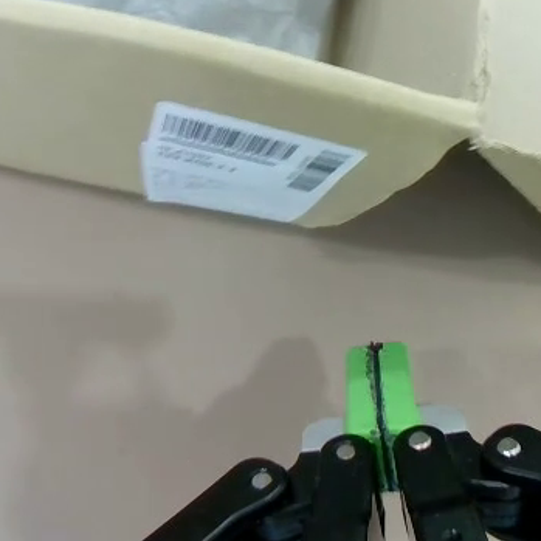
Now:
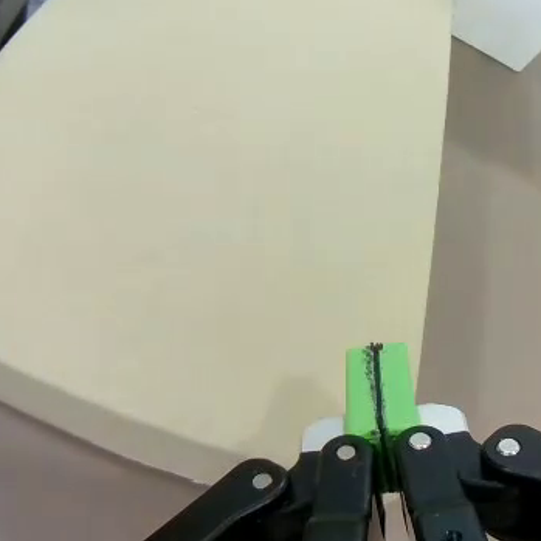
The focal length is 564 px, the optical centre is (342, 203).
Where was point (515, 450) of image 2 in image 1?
on the gripper
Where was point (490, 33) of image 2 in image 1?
out of view
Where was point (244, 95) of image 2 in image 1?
out of view
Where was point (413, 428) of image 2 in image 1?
on the gripper
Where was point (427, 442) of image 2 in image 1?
on the gripper
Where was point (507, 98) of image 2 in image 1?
out of view
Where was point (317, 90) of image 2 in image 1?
out of view
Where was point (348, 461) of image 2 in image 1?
on the gripper
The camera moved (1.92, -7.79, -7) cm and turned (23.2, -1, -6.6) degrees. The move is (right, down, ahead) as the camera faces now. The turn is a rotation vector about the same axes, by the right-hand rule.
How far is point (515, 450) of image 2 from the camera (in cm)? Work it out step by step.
Same point in image 1: it moves with the camera, so can't triangulate
Depth ~ 9.4 cm
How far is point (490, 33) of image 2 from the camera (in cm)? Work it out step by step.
Same point in image 1: out of view, so can't triangulate
Depth ~ 56.5 cm
